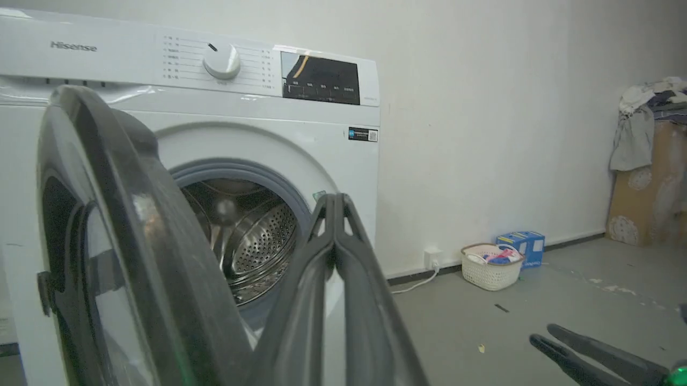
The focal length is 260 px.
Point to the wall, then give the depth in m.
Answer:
(483,133), 1.339 m

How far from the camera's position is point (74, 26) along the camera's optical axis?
1.174ft

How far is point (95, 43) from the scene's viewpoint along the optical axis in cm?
37.0

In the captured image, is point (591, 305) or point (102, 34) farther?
point (591, 305)

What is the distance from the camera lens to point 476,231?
4.733 ft

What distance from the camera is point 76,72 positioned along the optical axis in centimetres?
36.1

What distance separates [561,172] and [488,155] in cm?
67.3

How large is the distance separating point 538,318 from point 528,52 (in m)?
1.321

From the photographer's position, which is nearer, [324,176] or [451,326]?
[324,176]

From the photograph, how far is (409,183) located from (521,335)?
0.734 m

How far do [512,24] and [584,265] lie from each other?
56.55 inches

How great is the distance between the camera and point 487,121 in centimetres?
133.5

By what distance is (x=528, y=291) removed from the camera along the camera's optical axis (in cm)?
124.0

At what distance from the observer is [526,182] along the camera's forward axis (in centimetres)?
151.7

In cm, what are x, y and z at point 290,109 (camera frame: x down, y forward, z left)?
(-14.0, 47.3, 9.0)

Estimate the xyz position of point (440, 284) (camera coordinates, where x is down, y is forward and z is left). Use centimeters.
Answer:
(49.6, 131.8, -51.1)

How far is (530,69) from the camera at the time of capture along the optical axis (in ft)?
4.527

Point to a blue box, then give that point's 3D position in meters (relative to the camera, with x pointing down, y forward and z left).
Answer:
(523, 246), at (0.342, 1.459, -1.040)

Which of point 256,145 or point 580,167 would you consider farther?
point 580,167
